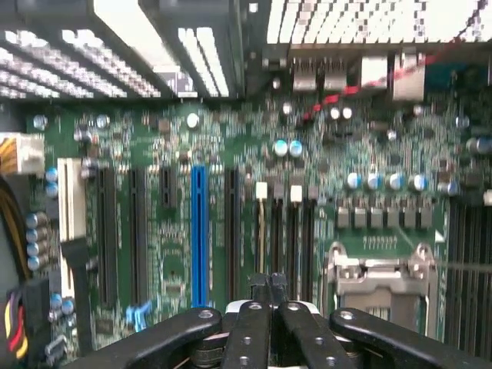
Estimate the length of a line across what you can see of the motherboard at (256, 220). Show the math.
Real span: about 27.1 cm
Endpoints: (27, 233), (447, 211)
Apparent span = sqrt((447 - 27)^2 + (233 - 211)^2) = 421 px
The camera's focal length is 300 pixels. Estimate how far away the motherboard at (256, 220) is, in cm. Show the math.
Distance from the camera = focal length * real span / apparent span = 300 * 27.1 / 421 = 19.3 cm
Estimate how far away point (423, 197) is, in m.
0.19
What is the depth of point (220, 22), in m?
0.09
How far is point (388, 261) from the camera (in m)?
0.19
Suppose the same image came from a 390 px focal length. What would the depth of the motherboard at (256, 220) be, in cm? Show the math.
Distance from the camera = focal length * real span / apparent span = 390 * 27.1 / 421 = 25.1 cm
